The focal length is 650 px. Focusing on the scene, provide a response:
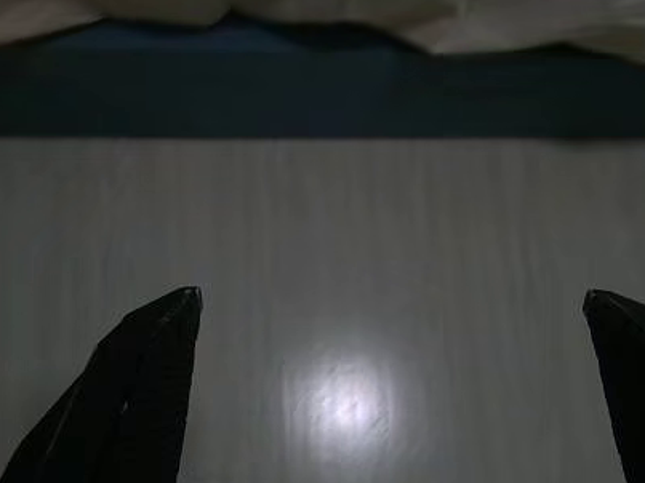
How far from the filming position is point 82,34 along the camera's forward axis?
0.60 meters

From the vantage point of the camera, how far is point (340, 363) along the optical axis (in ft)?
2.33

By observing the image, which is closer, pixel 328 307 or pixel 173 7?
pixel 173 7

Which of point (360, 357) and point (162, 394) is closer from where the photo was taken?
point (162, 394)

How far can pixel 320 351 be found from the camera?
71.3 cm

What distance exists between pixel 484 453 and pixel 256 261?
0.32 metres

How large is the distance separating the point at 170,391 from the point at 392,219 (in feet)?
2.22

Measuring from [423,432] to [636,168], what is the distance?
1.430 ft

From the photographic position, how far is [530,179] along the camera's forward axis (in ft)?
2.61

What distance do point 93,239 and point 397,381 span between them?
0.37m

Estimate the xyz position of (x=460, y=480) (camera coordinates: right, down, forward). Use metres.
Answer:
(0.144, 0.250, 0.686)

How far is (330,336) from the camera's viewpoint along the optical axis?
718mm

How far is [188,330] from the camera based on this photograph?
109 mm

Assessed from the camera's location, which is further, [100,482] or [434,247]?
[434,247]

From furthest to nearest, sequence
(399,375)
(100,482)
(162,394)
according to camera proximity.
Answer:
(399,375) > (162,394) > (100,482)

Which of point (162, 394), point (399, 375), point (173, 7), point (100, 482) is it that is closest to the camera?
point (100, 482)

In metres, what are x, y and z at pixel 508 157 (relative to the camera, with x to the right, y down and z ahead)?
(0.229, -0.104, 0.799)

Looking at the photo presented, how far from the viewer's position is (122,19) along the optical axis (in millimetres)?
577

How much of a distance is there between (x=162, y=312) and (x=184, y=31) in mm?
540

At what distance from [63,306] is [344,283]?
30.6 cm

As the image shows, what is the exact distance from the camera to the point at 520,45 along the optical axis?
591 millimetres

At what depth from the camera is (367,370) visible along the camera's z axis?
0.71 meters

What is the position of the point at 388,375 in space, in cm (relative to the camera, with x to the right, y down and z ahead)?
(7.1, 14.4, 71.0)
